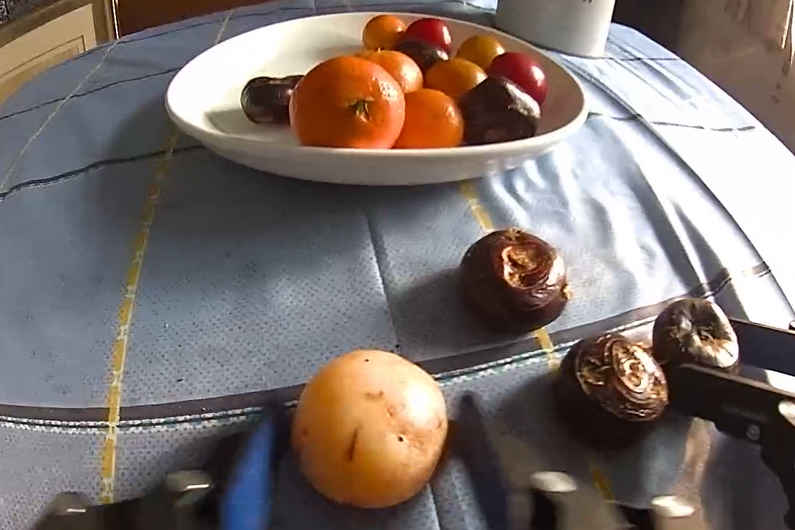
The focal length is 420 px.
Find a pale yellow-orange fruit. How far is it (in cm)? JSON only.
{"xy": [369, 423], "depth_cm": 9.5}
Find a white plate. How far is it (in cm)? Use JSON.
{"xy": [203, 93], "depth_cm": 22.8}
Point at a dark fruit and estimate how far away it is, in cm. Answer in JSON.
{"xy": [512, 273], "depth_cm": 13.7}
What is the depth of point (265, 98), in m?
0.20
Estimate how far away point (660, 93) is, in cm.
32.4
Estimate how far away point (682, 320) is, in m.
0.12
